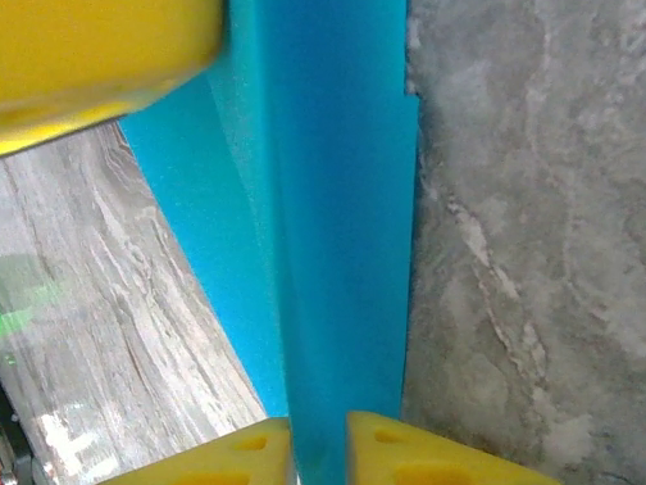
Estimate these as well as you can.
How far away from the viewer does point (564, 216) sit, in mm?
67

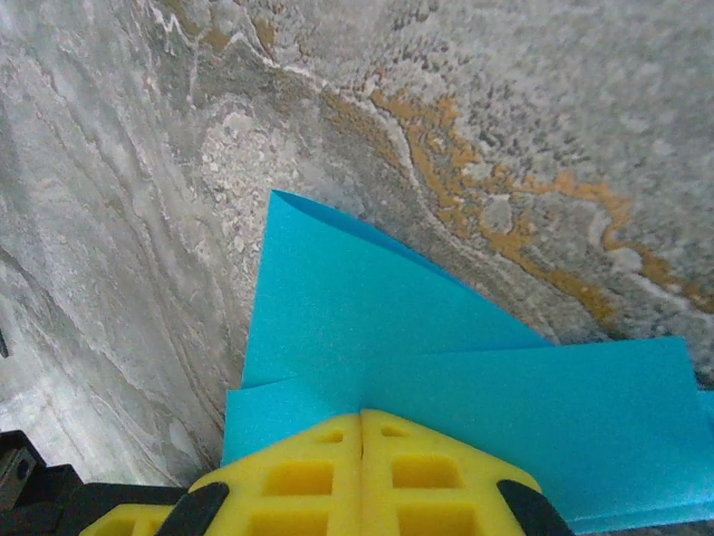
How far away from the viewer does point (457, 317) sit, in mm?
73

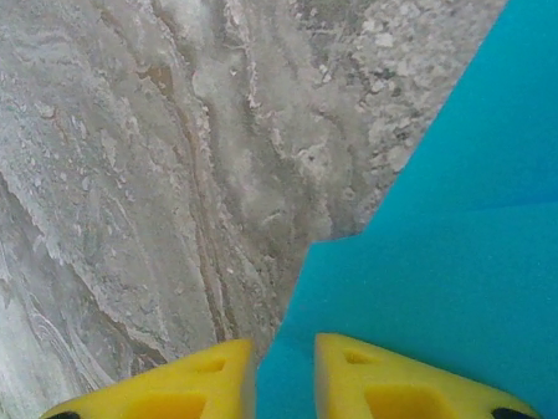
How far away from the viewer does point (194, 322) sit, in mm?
127

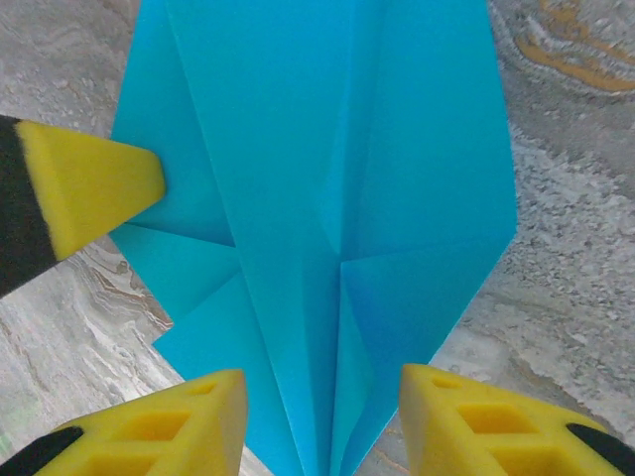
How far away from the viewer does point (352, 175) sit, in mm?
103

